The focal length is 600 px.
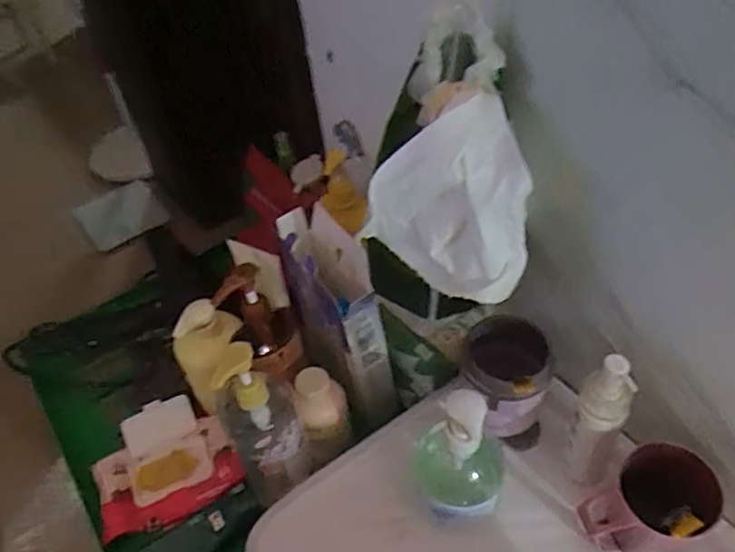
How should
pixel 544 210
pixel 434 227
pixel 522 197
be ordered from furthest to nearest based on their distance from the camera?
pixel 544 210
pixel 434 227
pixel 522 197

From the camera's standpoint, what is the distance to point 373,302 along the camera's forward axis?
0.631 m

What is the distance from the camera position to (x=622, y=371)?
1.574ft

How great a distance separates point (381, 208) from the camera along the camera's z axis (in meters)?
0.455

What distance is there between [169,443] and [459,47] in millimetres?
579

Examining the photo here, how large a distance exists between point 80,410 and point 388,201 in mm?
639

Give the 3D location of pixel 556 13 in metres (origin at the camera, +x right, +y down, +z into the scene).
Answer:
(0.143, -0.198, 0.453)

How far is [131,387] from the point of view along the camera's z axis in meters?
0.868

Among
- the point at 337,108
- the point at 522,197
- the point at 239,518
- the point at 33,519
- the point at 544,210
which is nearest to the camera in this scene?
the point at 522,197

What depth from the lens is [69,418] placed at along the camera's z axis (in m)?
0.854

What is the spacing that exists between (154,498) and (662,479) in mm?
546

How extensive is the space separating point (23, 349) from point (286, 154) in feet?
1.484

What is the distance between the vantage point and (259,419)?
60.4 centimetres

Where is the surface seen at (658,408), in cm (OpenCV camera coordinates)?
(26.3, 12.0, 54.5)

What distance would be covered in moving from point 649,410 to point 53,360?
2.484 feet

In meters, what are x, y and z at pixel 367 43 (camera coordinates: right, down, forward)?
(-0.001, -0.265, 0.684)

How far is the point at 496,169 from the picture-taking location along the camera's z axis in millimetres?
404

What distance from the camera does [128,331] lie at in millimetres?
886

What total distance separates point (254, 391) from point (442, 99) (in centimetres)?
32.9

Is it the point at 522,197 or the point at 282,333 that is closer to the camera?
the point at 522,197

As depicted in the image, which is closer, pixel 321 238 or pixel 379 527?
pixel 379 527

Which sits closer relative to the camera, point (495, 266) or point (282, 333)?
point (495, 266)

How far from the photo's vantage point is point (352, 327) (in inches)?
24.84
